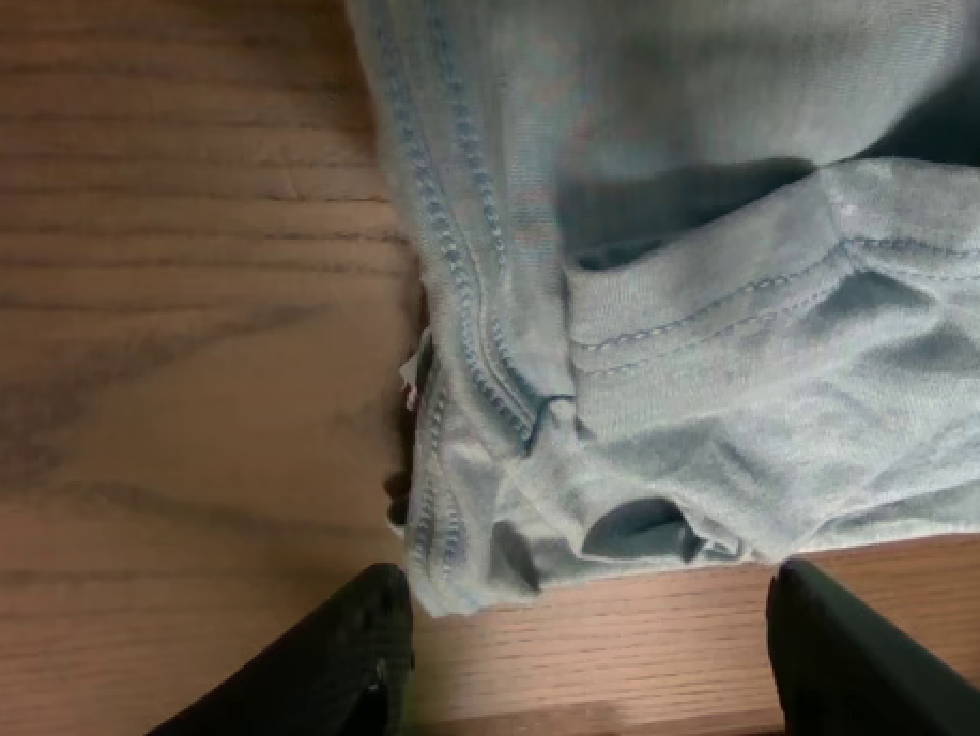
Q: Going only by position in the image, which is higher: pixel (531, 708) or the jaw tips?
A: the jaw tips
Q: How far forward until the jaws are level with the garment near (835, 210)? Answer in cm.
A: about 6.7 centimeters
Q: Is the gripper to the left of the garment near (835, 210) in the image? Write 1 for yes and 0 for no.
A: 1
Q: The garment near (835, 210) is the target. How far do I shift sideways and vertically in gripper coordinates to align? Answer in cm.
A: 5.0 centimeters right / 3.6 centimeters up
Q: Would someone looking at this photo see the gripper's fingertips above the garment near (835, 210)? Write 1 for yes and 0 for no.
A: 0
